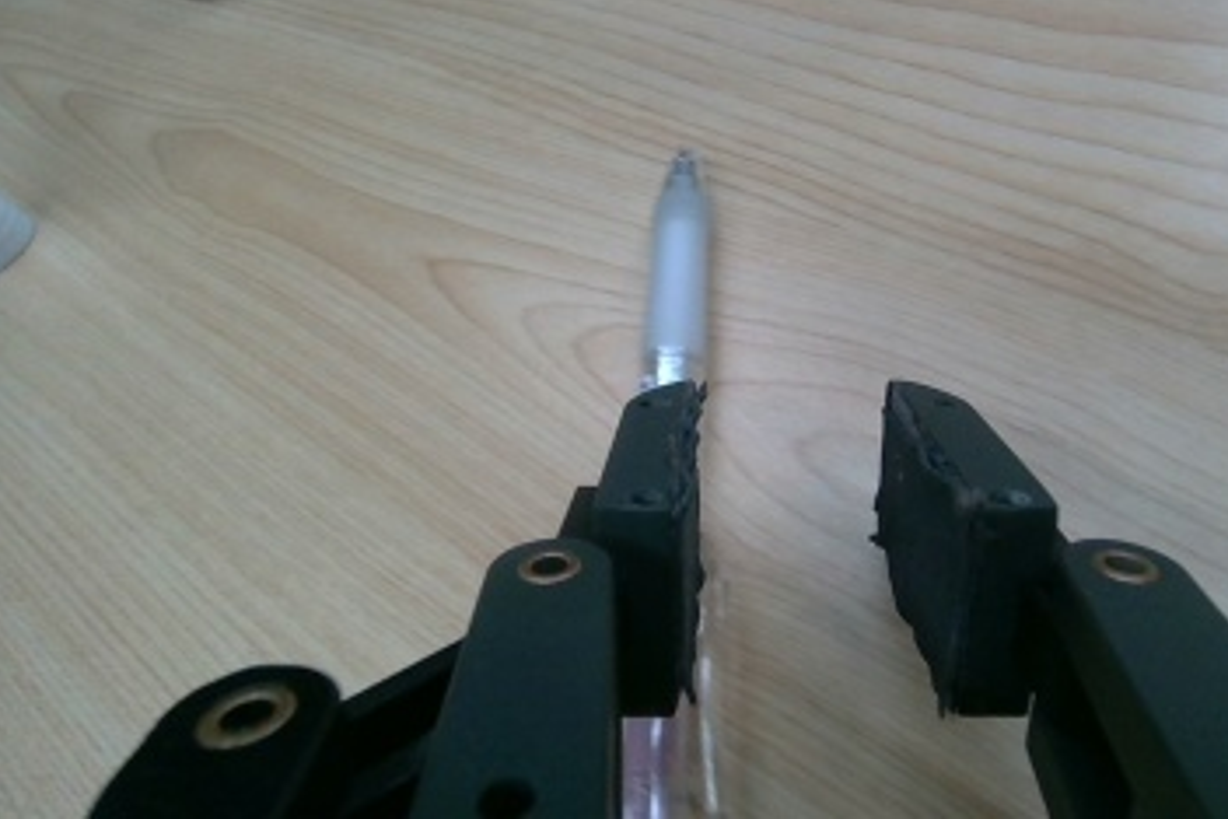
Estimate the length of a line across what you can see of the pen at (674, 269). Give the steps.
Actual span ≈ 1.1 cm
Endpoints: (651, 269), (707, 270)
Apparent span = √((707 − 651)² + (270 − 269)²) = 56 px
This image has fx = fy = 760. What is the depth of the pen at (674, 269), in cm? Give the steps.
Depth = focal length × actual span / apparent span = 760 × 1.1 / 56 = 14.9 cm
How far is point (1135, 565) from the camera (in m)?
0.068
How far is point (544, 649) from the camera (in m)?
0.059
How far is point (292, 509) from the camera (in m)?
0.147
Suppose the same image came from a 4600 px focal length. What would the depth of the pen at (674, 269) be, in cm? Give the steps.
Depth = focal length × actual span / apparent span = 4600 × 1.1 / 56 = 90.4 cm
